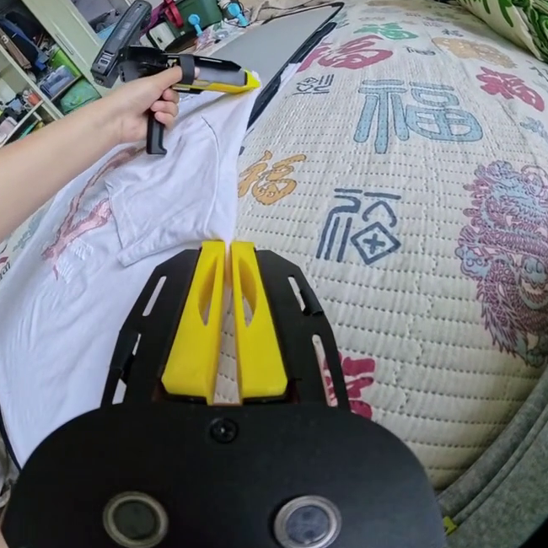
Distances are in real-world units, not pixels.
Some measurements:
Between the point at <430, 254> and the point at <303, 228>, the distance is 12 cm.
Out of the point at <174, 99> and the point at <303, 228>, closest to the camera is the point at <303, 228>.
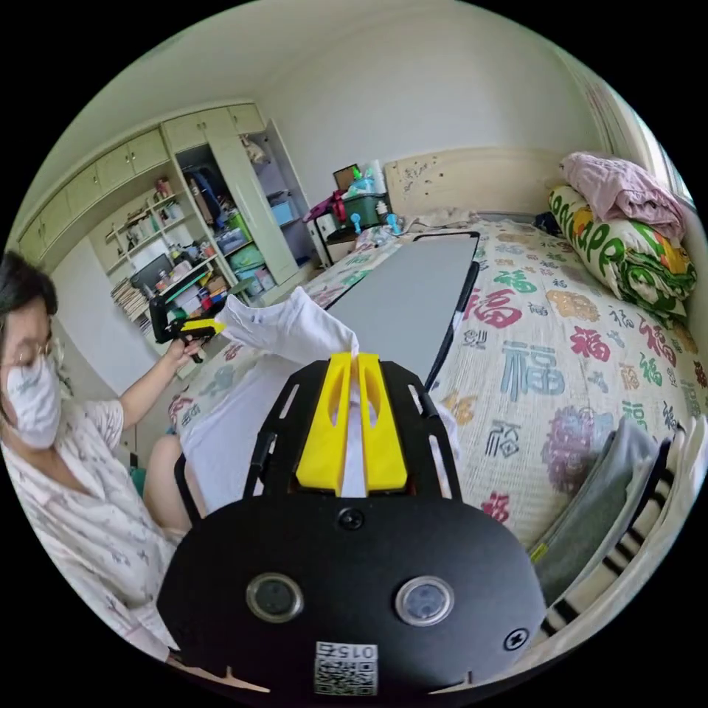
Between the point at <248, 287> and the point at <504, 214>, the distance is 357 cm.
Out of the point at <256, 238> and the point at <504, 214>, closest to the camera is the point at <504, 214>.
